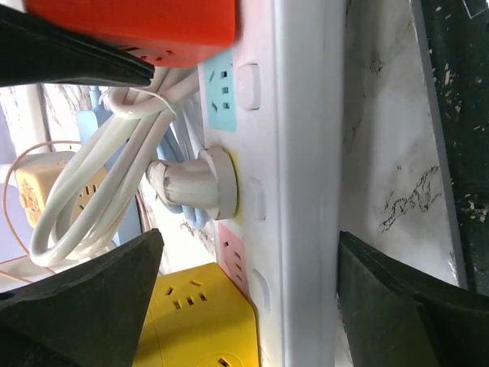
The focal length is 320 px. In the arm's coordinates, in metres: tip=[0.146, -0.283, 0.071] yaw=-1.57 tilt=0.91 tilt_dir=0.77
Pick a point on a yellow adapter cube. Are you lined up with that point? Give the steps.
Yellow adapter cube: at (199, 337)
Spot straight below the gripper: (248, 238)
Error right in the picture ≈ 0.008 m (measured parallel to the ground, though from here the point appears left of the landing spot)
Error up in the picture ≈ -0.028 m
Picture right, in the arm's axes = (cos(yaw), sin(yaw)) = (cos(-1.57), sin(-1.57)) = (0.001, -1.000)
Picture up, in the arm's axes = (-sin(yaw), cos(yaw)) = (1.000, 0.001)
Move = error right × picture right + error up × picture up = 0.008 × (0.001, -1.000) + (-0.028) × (1.000, 0.001) = (-0.028, -0.008) m
Target = tip + move = (0.146, -0.283) + (-0.028, -0.008) = (0.118, -0.291) m
Distance to move = √((-0.028)² + (-0.008)²) = 0.029 m
Lined up (within 0.02 m)? 0.029 ≥ 0.02, so no
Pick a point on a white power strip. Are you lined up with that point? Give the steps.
White power strip: at (272, 103)
Spot straight below the gripper: (248, 238)
Error right in the picture ≈ 0.031 m
Error up in the picture ≈ 0.060 m
Picture right, in the arm's axes = (cos(yaw), sin(yaw)) = (cos(-1.57), sin(-1.57)) = (0.001, -1.000)
Picture up, in the arm's axes = (-sin(yaw), cos(yaw)) = (1.000, 0.001)
Move = error right × picture right + error up × picture up = 0.031 × (0.001, -1.000) + 0.060 × (1.000, 0.001) = (0.060, -0.031) m
Target = tip + move = (0.146, -0.283) + (0.060, -0.031) = (0.206, -0.314) m
Distance to move = √(0.060² + (-0.031)²) = 0.068 m
Lined up (within 0.02 m)? 0.068 ≥ 0.02, so no
